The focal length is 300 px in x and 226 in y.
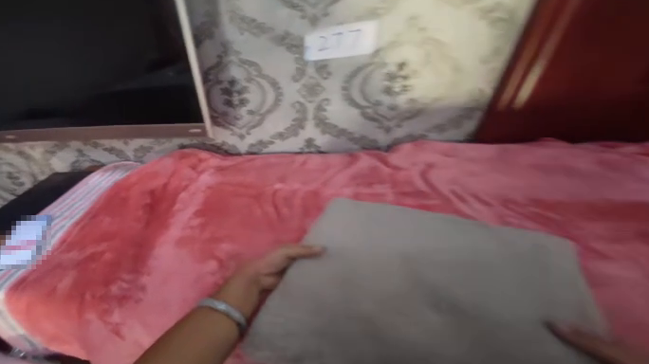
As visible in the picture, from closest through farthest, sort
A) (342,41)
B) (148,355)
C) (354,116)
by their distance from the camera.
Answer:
1. (148,355)
2. (342,41)
3. (354,116)

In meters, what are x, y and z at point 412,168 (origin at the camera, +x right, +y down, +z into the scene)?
(0.167, -0.037, 0.758)

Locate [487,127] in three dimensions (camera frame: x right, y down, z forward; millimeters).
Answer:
(333, -161, 854)

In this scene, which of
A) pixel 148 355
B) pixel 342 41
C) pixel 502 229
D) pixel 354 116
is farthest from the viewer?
pixel 354 116

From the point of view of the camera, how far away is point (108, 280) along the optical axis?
38.4 cm

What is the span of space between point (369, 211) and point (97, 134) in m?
0.689

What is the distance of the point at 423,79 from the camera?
0.749 meters

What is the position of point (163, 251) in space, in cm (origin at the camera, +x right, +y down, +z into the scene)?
(-26.6, 15.8, 46.4)

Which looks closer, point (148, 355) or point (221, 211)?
point (148, 355)

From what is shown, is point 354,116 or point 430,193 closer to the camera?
point 430,193

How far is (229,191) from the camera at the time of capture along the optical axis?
635 mm

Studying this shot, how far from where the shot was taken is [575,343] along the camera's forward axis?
0.395 m

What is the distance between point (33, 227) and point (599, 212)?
1024 millimetres

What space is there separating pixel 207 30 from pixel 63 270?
0.677 metres

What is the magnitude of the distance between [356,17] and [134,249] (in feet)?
2.296

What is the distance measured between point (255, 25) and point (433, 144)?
1.782 feet

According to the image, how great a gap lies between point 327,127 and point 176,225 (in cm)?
48.4

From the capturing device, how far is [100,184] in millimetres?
679

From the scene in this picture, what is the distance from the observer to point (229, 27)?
593mm

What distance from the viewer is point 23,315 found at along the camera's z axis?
14.18 inches

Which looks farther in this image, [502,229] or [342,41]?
[342,41]

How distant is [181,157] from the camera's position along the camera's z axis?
2.316 feet

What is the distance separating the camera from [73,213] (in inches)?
21.58
